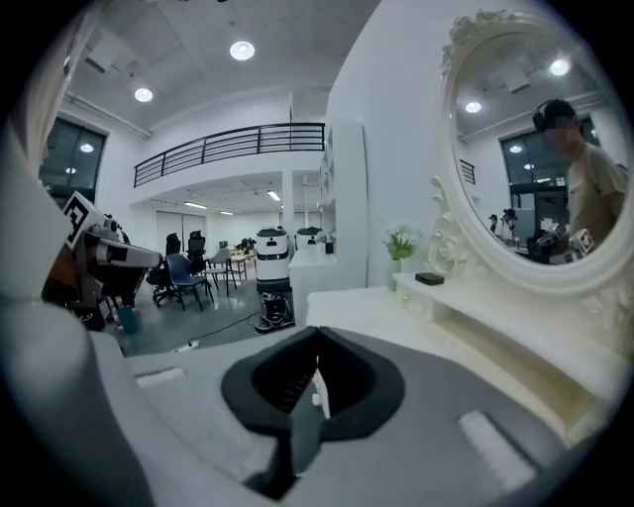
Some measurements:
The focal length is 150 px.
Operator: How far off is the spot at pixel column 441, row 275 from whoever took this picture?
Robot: ~15.6 in.
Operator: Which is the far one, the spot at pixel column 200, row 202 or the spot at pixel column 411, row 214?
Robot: The spot at pixel column 200, row 202.
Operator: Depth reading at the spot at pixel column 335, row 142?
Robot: ~39.9 in.
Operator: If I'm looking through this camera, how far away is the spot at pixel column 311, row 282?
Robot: ~45.2 in.
